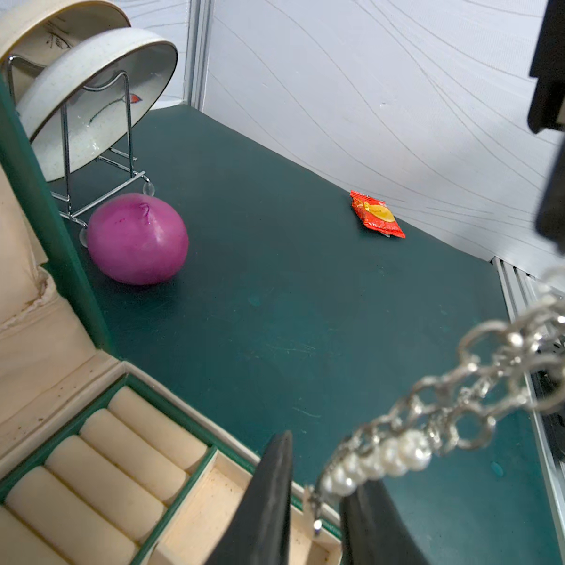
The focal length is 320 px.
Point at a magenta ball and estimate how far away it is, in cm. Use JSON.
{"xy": [136, 228], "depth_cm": 24.8}
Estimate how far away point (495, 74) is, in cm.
51.2
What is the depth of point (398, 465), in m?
0.064
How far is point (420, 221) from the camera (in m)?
0.654
